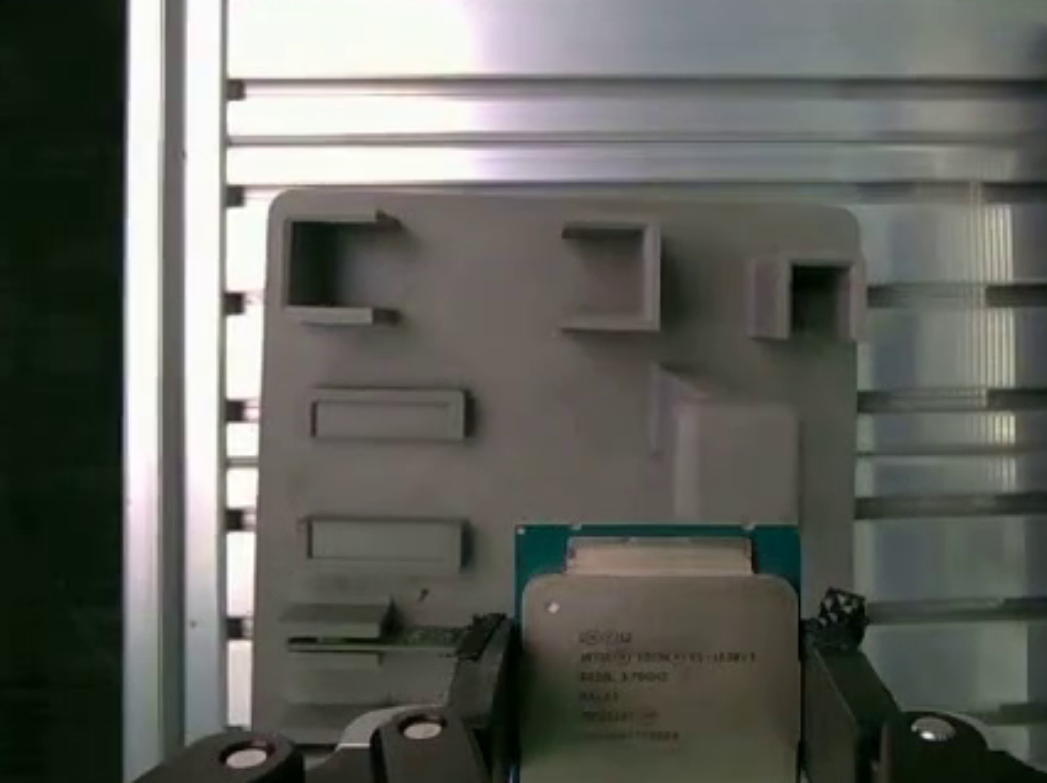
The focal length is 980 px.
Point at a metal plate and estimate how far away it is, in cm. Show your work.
Pixel: (658, 715)
Endpoints: (523, 701), (799, 701)
Size in the image = 799 - 523 = 276 px
Real size ≈ 4.2 cm
Depth = focal length · real size / size in the image = 980 · 4.2 / 276 = 14.9 cm
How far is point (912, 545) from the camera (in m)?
0.368
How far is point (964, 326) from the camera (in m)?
0.371
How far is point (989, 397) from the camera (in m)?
0.371
